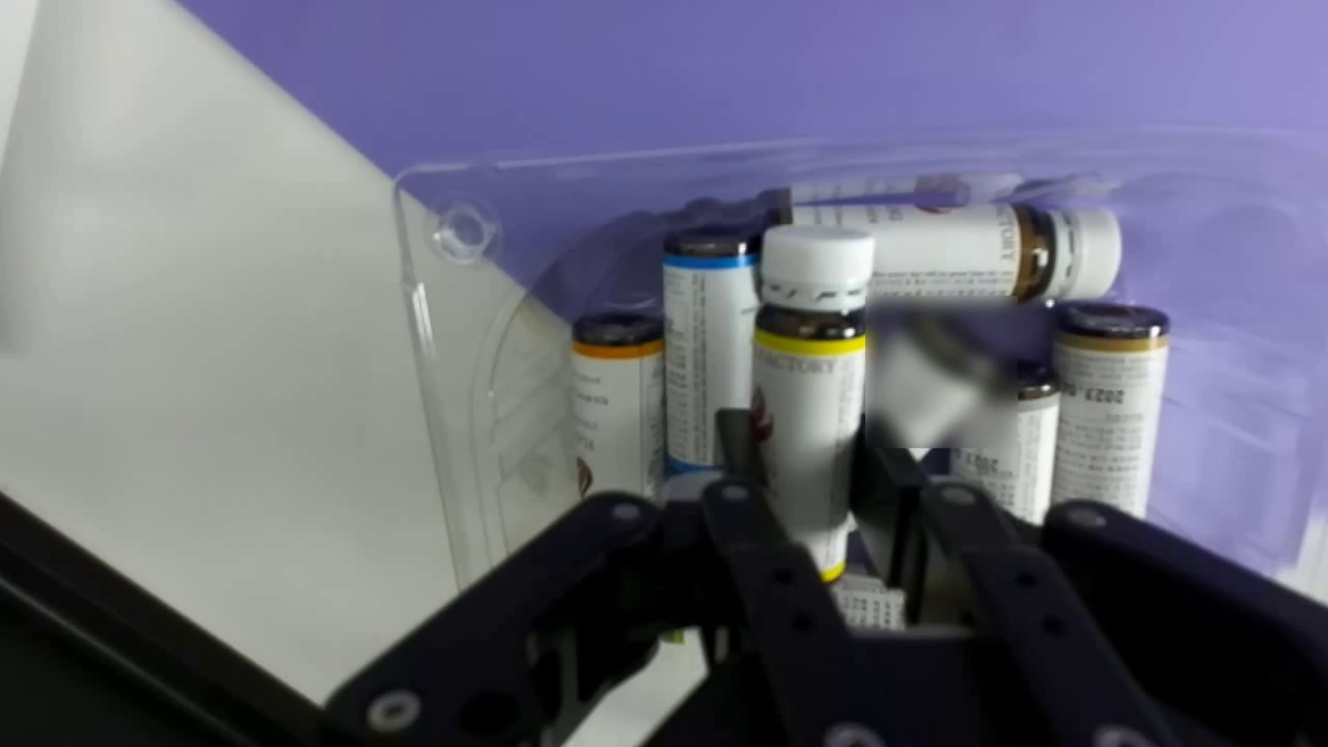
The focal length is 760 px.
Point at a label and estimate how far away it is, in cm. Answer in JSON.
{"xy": [712, 302], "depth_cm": 17.4}
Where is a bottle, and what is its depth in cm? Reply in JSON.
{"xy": [809, 361], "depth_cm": 15.1}
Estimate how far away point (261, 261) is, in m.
0.211
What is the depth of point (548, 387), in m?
0.212
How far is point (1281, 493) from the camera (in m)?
0.206
